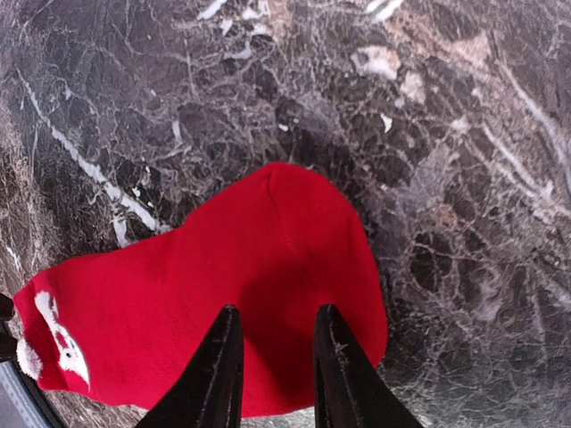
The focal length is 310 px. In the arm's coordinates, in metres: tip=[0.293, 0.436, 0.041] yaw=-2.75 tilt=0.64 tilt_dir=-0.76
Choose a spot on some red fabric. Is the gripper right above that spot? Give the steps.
Red fabric: at (277, 249)
Going straight down, the gripper lands at: (289, 313)
Error right in the image ≈ -0.002 m
Error up in the image ≈ 0.020 m
Image right, in the arm's axes = (cos(yaw), sin(yaw)) = (cos(-2.75), sin(-2.75)) = (-0.924, -0.382)
Image up, in the arm's axes = (-sin(yaw), cos(yaw)) = (0.382, -0.924)
Move = error right × image right + error up × image up = -0.002 × (-0.924, -0.382) + 0.020 × (0.382, -0.924) = (0.009, -0.018) m
Target = tip + move = (0.293, 0.436) + (0.009, -0.018) = (0.302, 0.418) m
Length of the move = √(0.009² + (-0.018)²) = 0.02012 m
Lined up (within 0.02 m)? 0.02012 ≥ 0.02, so no
